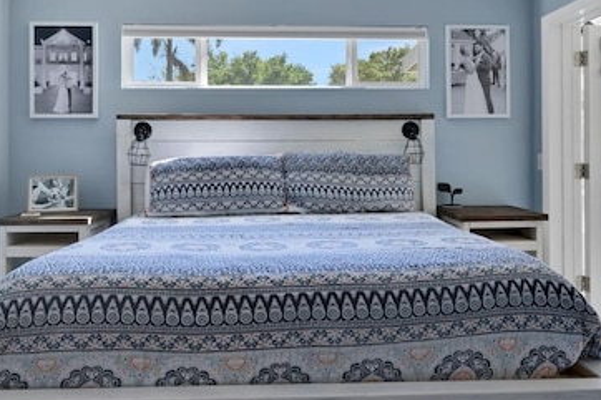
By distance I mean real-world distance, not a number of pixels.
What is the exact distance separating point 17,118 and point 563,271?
148 inches

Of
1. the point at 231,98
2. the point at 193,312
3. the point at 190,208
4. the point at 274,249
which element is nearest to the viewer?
the point at 193,312

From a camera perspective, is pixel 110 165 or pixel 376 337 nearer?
pixel 376 337

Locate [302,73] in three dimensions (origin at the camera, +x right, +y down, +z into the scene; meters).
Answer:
(0.02, -0.89, 4.10)

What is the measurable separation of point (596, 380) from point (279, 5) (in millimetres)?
3041

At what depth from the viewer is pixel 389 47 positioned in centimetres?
411

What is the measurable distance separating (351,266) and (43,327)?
0.92m

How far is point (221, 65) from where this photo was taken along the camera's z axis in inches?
161

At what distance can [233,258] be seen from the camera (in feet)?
6.63

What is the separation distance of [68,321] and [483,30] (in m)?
3.36

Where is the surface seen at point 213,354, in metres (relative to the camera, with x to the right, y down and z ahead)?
(-0.25, 0.45, 1.78)

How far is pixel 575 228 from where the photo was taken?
12.7 feet

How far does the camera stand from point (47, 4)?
154 inches

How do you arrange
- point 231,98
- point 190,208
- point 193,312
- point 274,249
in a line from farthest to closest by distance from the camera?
1. point 231,98
2. point 190,208
3. point 274,249
4. point 193,312

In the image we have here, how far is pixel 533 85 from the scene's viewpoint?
4065 millimetres

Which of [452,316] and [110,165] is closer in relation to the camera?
[452,316]

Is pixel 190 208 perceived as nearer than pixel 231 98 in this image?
Yes

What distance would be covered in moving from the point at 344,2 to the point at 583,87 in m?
1.66

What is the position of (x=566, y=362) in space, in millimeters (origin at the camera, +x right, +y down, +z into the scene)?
(806, 487, 1831)

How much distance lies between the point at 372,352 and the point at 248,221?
136 cm

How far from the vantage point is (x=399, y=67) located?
4125mm

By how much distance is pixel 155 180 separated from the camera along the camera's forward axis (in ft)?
11.5

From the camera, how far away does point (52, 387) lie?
1.77 m
